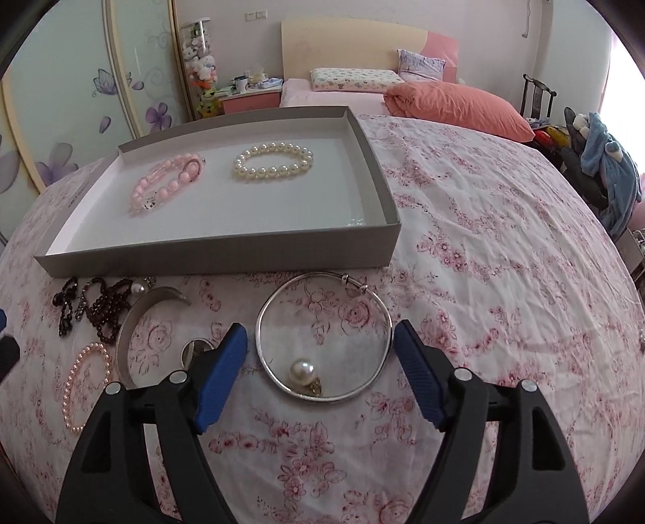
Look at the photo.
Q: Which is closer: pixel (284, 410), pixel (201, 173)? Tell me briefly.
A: From the camera's viewpoint, the closer of pixel (284, 410) and pixel (201, 173) is pixel (284, 410).
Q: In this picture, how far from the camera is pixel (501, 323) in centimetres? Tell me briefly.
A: From the lens, pixel (501, 323) is about 12.0 centimetres away.
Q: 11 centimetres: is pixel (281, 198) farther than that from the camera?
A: yes
